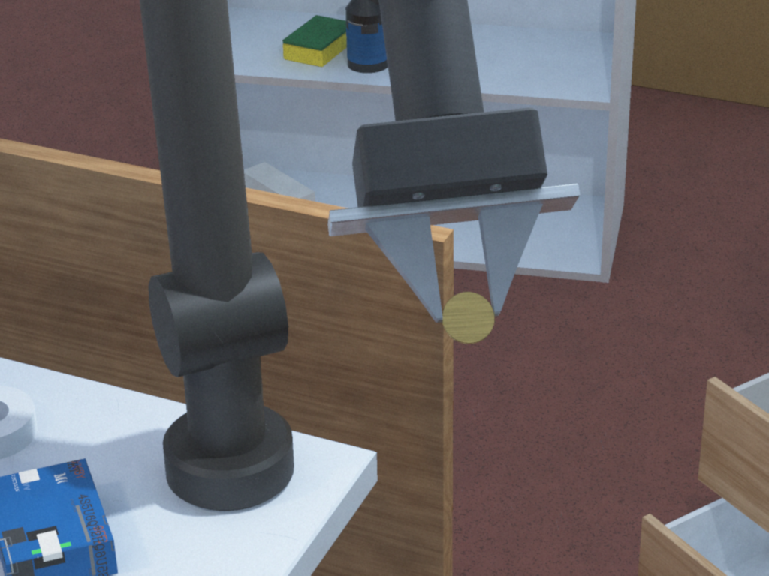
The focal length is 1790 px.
sensor-to-coin @ x=468, y=317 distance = 78.4 centimeters
the coin @ x=468, y=317 to point x=265, y=344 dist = 42.0 centimeters
real distance point x=64, y=354 to point x=230, y=320 = 39.8 centimeters
